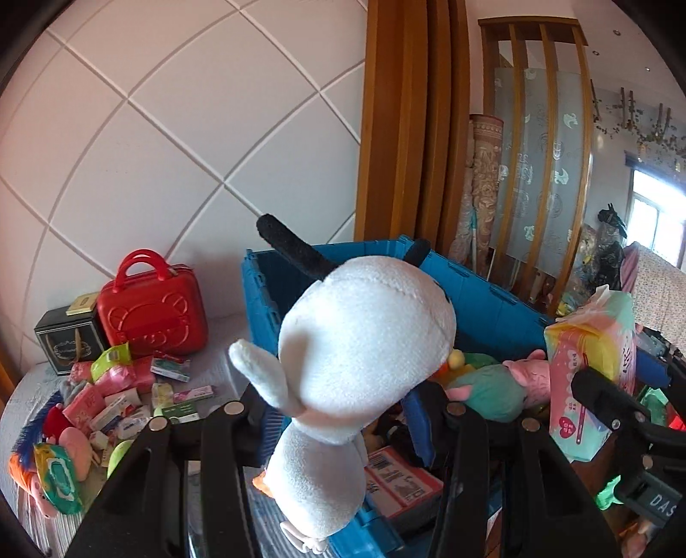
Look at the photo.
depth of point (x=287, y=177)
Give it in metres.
Depth: 0.750 meters.

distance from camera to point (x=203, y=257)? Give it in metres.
Close to 0.709 meters.

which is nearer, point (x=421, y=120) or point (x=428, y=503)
Point (x=428, y=503) is nearer the lens.

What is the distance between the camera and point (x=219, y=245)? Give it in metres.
0.724 meters.

